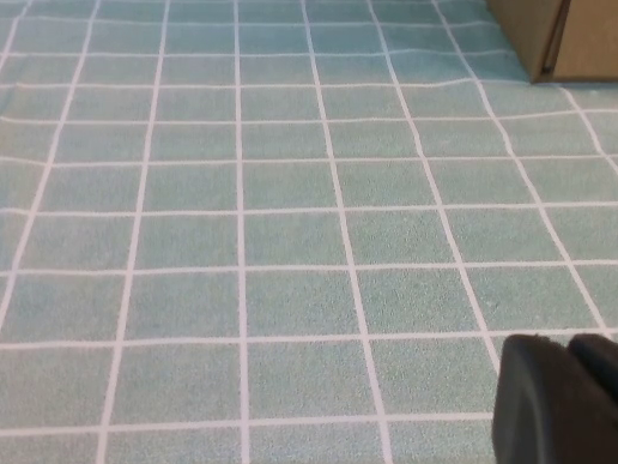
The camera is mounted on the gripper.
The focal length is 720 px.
3D dist the surface at (x=126, y=166) to the surface at (x=438, y=339) (centimetres) = 17.4
3D dist the surface at (x=86, y=247) to the surface at (x=103, y=73) (centimetres) = 15.1
3D dist the surface at (x=60, y=429) to the surface at (x=604, y=34) (centimetres) = 34.2
far object the surface at (x=103, y=73) vs the surface at (x=126, y=166) = surface at (x=103, y=73)
camera depth of the surface at (x=300, y=350) (centimetres) = 27.4
the surface at (x=438, y=339) depth value (centimetres) = 28.2
the surface at (x=60, y=429) observed depth (centimetres) = 24.3
